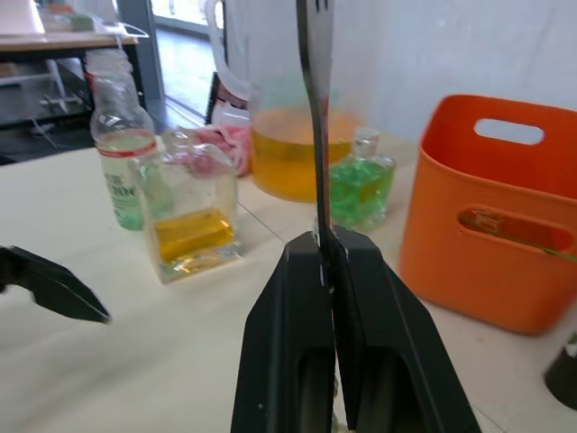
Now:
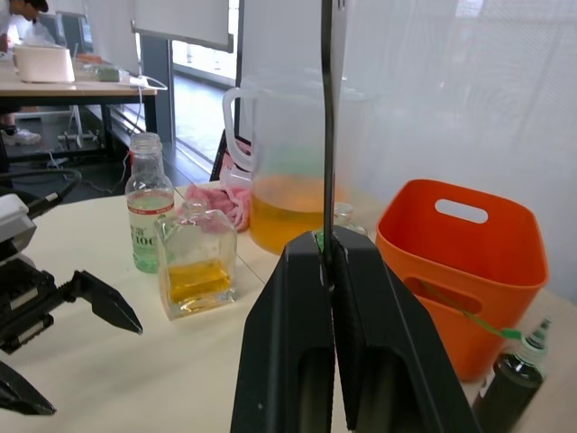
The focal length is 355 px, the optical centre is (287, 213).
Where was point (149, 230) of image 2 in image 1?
[127, 177]
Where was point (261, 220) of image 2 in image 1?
[264, 163]
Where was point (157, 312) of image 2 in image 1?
[147, 276]
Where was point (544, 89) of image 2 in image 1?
out of view
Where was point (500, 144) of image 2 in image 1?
[544, 54]
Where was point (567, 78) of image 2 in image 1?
out of view
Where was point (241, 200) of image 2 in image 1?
[239, 140]
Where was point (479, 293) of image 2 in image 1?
[571, 223]
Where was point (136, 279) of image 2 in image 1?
[120, 239]
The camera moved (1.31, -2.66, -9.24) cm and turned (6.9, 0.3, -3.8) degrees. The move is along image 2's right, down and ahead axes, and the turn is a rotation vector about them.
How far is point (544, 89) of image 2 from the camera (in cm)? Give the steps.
Same point in image 1: out of view, so can't triangulate
Estimated depth ≈ 63.6 cm
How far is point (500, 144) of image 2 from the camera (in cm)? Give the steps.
Same point in image 1: (544, 54)
Lens distortion: small
Corrected for the turn = (544, 54) rotated by (-6.9, -0.3, 3.8) degrees = (539, 120)
Parallax in x = 539 - 500 = 39 px
Pixels from centre = 539 - 287 = 252 px
Depth = (focal length × move right - pixels from centre × move ahead) / parallax = (355 × 1.31 - 252 × (-9.24)) / 39 = (465.05 - (-2328.48)) / 39 = 2793.53 / 39 = 71.6 cm
